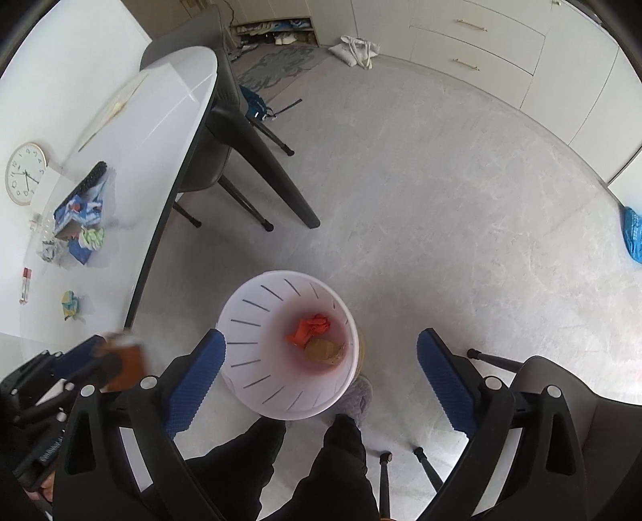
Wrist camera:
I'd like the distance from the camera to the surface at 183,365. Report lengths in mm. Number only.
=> 78
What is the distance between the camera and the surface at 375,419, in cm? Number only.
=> 76.7
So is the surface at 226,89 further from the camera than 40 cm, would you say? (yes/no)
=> Yes
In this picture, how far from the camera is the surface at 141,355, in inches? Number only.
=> 4.9
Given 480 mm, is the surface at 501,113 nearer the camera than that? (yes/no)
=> No
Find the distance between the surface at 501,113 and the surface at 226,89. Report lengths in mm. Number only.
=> 1476
